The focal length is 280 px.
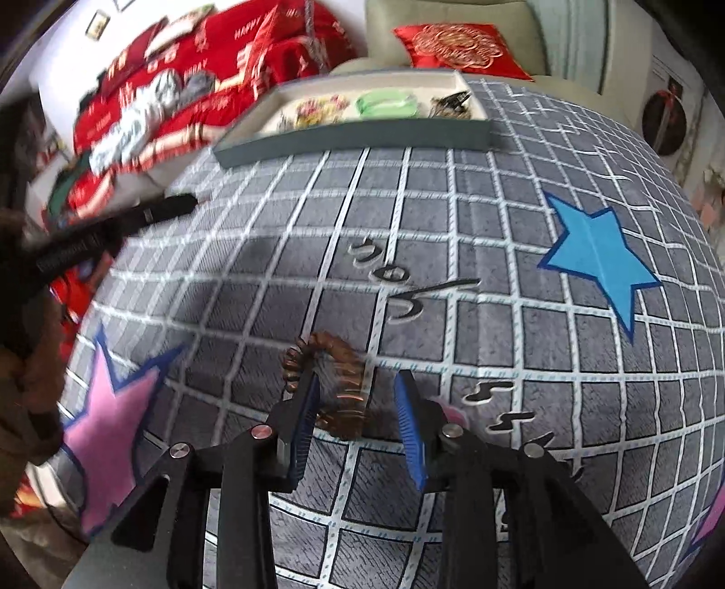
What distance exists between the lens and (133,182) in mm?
1044

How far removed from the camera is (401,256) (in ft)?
0.56

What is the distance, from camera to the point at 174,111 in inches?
36.16

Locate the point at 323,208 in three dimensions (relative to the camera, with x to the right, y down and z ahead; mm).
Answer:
(-24, -78, 205)

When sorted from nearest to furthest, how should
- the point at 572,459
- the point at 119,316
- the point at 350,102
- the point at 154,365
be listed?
the point at 572,459 → the point at 154,365 → the point at 119,316 → the point at 350,102

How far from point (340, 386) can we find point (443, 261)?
0.316 feet

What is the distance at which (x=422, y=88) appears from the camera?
1.019 feet

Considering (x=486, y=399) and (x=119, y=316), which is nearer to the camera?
(x=486, y=399)

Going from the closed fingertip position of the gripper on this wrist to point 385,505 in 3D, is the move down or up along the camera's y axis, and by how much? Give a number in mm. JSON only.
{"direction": "down", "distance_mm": 54}

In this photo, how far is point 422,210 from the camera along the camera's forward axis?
0.19 meters

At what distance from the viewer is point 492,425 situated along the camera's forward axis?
0.379ft

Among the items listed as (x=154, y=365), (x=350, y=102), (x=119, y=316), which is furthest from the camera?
(x=350, y=102)

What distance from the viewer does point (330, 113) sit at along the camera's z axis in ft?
0.95

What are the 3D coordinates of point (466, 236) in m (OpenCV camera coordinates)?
(0.074, -0.048, 0.170)

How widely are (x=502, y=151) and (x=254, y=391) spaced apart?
29.1cm

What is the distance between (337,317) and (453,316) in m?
0.07

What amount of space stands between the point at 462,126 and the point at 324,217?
0.495 feet

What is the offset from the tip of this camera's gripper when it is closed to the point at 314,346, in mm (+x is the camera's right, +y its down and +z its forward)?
(-23, -17, 21)

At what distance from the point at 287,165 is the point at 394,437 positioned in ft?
0.84

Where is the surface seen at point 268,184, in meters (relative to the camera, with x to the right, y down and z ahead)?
(-0.082, -0.119, 0.238)

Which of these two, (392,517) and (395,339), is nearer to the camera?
(392,517)

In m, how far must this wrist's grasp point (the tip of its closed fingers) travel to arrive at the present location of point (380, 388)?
0.01

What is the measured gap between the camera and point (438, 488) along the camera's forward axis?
63mm

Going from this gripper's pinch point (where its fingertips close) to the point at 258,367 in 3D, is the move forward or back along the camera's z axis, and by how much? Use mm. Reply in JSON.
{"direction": "forward", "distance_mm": 23}

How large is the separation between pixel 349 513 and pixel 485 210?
0.683 ft

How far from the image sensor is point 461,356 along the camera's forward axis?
13.5 cm

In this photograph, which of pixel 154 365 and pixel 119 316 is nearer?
pixel 154 365
